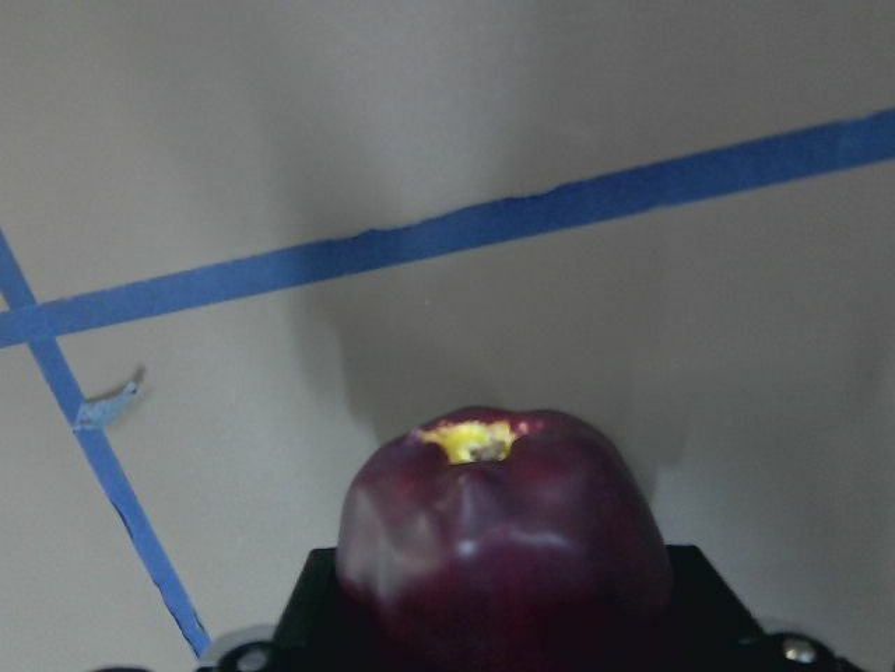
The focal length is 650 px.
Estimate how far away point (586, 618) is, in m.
0.122
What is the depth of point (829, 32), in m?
0.138
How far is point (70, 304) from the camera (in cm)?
18.0
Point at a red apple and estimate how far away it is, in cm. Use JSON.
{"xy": [501, 549], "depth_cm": 12.4}
